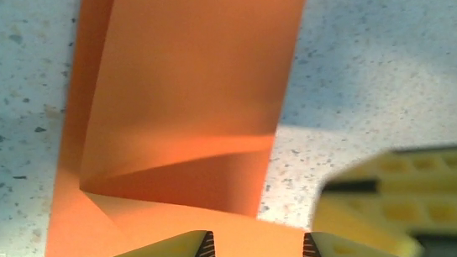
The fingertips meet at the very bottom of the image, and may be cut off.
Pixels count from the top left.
lateral and vertical TCP move to the orange paper located at (190, 17): Left: 1.1 inches; up: 2.1 inches
camera range to the orange paper located at (190, 17): 4.9 inches
